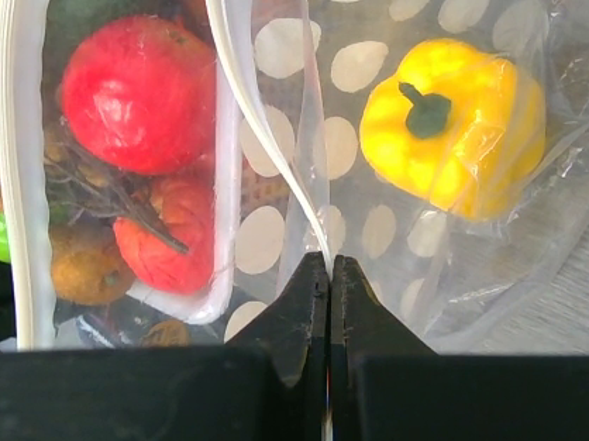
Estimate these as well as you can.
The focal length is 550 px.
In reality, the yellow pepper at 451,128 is 6.3 cm wide.
